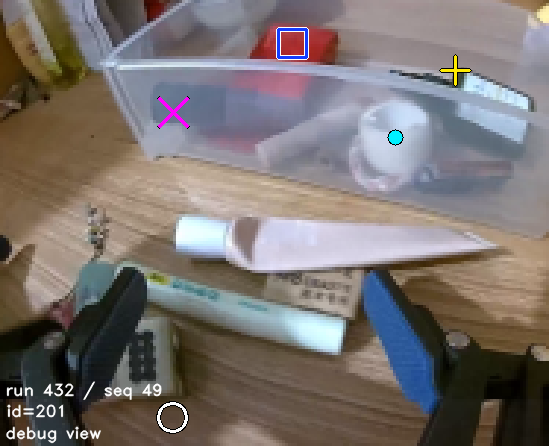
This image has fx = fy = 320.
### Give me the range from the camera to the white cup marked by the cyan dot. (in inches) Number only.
5.0

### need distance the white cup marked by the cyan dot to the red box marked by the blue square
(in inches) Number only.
5.6

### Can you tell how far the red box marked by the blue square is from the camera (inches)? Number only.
8.6

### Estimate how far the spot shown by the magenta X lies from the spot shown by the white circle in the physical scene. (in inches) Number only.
6.0

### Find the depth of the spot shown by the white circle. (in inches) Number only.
4.6

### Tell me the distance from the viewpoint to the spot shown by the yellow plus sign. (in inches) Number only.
8.7

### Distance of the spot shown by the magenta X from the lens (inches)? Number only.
6.4

